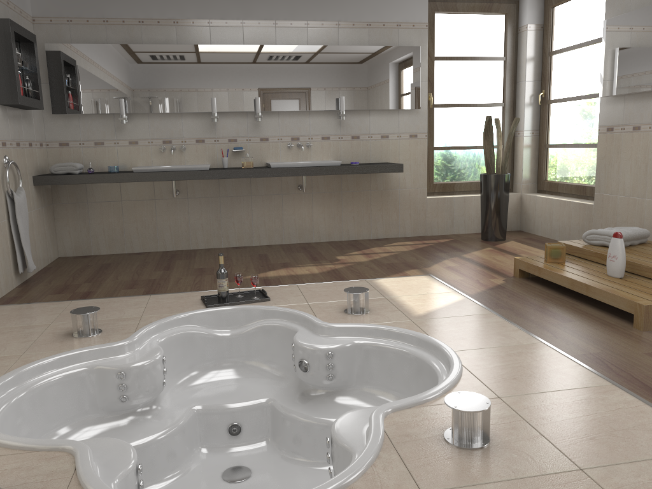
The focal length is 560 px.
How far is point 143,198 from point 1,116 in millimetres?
1496

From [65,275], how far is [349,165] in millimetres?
2568

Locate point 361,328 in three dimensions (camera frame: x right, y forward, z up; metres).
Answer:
(0.19, 3.01, -0.45)

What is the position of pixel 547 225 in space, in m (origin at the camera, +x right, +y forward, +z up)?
(2.21, 5.63, 0.19)

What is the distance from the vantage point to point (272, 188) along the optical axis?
18.2 ft

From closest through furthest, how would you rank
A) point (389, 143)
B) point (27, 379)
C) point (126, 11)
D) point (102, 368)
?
point (27, 379), point (102, 368), point (126, 11), point (389, 143)

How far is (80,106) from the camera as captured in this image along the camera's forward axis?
5.03 m

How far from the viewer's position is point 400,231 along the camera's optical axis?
589 centimetres

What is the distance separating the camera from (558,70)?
5.62m

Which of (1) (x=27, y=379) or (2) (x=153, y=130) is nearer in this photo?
(1) (x=27, y=379)

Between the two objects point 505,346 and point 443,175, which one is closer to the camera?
point 505,346

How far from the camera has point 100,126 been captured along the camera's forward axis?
5165 mm

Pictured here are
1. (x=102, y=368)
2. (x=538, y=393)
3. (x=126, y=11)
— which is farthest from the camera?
(x=126, y=11)

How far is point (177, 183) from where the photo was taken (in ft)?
17.6

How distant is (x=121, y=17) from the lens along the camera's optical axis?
16.6 ft

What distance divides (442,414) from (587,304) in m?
1.74

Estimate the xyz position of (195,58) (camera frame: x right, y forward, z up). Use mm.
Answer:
(-1192, 5145, 1697)

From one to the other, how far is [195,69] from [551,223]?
3.71 metres

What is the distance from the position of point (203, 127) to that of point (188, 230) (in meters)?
1.00

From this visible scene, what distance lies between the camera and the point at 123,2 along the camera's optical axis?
5.03 metres

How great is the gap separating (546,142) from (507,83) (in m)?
0.76

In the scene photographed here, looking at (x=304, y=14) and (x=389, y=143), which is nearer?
(x=304, y=14)

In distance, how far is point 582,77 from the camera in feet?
17.3
